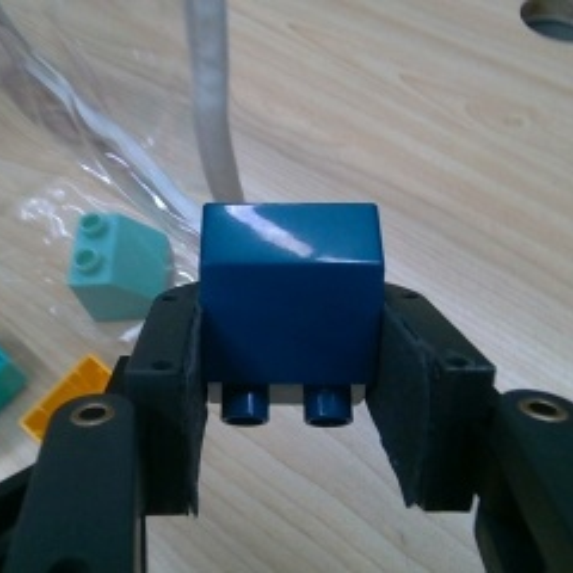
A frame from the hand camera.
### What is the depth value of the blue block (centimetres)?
9.1

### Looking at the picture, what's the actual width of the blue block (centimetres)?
3.1

